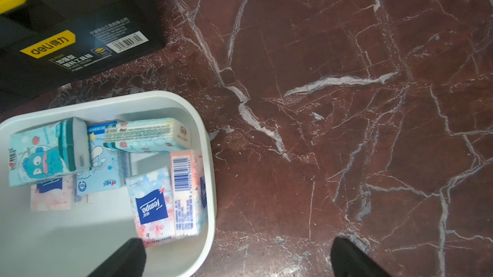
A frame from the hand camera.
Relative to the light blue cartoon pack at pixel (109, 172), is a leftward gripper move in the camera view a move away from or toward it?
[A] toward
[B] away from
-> [A] toward
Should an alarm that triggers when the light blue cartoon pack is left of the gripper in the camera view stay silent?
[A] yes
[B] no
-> [B] no
